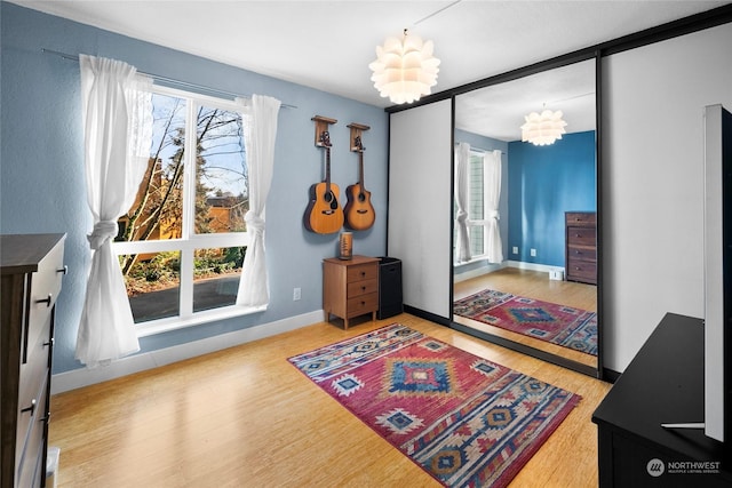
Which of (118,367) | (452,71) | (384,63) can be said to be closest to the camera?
(384,63)

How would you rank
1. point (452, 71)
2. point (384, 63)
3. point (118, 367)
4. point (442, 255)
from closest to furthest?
point (384, 63) → point (118, 367) → point (452, 71) → point (442, 255)

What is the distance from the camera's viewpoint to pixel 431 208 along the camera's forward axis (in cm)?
363

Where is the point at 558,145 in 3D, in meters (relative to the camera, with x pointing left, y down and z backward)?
(-1.57, -0.80, -2.68)

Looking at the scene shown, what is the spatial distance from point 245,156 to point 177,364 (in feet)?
6.10

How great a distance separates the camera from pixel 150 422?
1.91 metres

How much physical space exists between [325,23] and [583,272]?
104 inches

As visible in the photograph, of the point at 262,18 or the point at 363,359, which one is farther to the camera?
the point at 363,359

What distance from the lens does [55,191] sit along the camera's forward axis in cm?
216

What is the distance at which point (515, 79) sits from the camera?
2900 mm

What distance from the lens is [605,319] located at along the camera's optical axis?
2.46m

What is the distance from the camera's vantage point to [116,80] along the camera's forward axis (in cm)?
226

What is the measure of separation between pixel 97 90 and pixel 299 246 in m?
1.93

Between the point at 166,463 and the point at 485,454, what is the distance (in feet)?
5.18

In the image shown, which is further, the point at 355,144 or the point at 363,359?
the point at 355,144

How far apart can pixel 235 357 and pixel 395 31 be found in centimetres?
281

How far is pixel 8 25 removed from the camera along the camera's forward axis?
6.53 feet

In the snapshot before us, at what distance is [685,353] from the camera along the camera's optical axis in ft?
3.66

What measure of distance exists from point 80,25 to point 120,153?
872mm

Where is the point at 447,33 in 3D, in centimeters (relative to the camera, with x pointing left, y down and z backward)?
(-58, -150, -233)

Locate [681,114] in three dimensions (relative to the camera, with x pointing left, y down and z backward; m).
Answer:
(-2.02, -0.83, -2.11)

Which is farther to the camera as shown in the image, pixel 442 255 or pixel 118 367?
pixel 442 255

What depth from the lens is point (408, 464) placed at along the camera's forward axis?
160cm
